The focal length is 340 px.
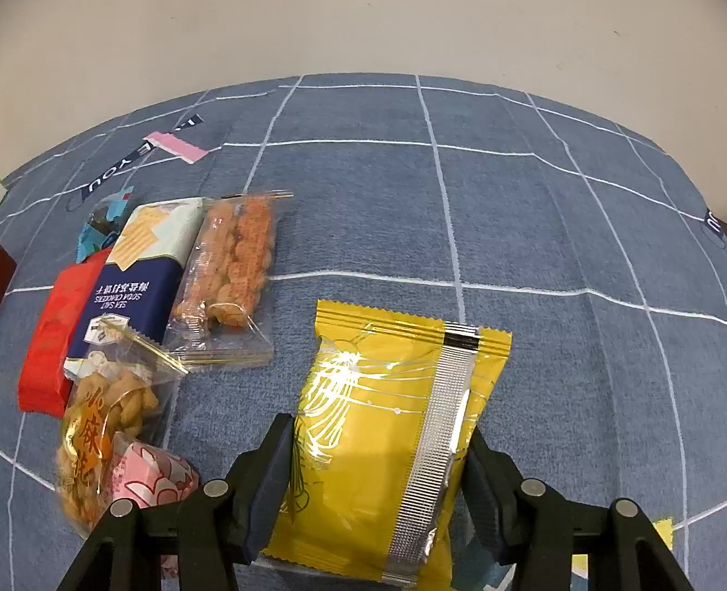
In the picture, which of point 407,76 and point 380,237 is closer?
point 380,237

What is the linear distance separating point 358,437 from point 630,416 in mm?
130

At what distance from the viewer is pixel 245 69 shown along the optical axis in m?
0.319

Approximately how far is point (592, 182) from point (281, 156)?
0.238 m

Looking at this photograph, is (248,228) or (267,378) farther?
(248,228)

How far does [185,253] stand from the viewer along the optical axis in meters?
0.164

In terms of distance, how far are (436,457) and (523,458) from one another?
4.6 centimetres

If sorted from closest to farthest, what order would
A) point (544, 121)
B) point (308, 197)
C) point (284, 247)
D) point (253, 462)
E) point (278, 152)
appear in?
point (253, 462) < point (284, 247) < point (308, 197) < point (278, 152) < point (544, 121)

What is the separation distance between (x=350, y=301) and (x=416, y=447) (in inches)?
2.97

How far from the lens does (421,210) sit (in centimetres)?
18.7

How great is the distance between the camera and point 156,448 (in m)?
0.095

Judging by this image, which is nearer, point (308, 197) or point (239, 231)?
point (239, 231)

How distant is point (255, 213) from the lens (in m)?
0.163

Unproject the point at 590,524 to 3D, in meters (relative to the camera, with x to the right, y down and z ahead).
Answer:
(0.054, 0.053, 0.053)

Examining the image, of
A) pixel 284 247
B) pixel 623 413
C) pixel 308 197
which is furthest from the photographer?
pixel 308 197

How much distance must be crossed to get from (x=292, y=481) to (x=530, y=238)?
6.75 inches

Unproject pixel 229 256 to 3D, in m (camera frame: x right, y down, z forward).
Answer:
(-0.062, -0.019, 0.148)

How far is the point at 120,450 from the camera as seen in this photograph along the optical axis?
0.283 ft

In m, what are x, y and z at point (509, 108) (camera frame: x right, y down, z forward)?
(0.141, -0.191, 0.278)

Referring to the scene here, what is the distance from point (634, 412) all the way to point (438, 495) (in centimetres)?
11.2

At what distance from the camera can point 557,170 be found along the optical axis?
219 millimetres

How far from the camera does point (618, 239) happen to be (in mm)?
181

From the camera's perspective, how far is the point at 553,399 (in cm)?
12.4
